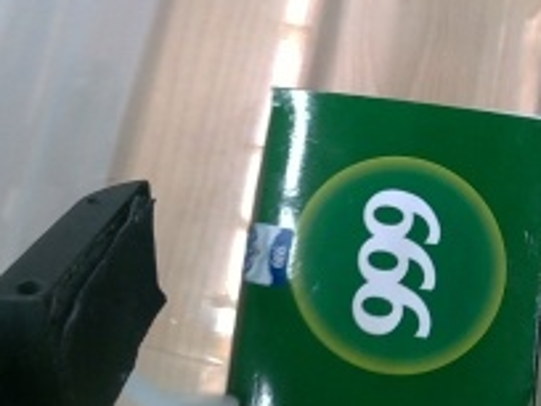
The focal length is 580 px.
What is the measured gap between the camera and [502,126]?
159 millimetres

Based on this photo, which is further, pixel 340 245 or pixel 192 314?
pixel 192 314

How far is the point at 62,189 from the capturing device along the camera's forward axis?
248 millimetres

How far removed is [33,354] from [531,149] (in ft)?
0.45

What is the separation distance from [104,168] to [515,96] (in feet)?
0.57

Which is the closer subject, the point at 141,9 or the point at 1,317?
the point at 1,317

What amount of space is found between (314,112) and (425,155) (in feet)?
0.11

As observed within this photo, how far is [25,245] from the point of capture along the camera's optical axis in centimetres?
24.4

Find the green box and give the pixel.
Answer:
[393,287]

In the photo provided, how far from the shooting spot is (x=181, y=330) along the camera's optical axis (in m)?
0.23

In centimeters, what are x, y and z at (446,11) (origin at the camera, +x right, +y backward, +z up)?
(7.4, -23.7, 8.1)

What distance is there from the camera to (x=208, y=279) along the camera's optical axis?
234 mm

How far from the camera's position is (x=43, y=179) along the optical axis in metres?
0.25

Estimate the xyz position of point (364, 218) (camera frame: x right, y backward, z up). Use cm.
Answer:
(2.6, -15.9, -0.4)

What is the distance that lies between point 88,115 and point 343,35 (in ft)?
0.38

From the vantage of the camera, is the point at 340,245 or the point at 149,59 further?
the point at 149,59

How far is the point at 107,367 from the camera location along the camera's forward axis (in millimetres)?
84

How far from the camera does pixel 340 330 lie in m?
0.15
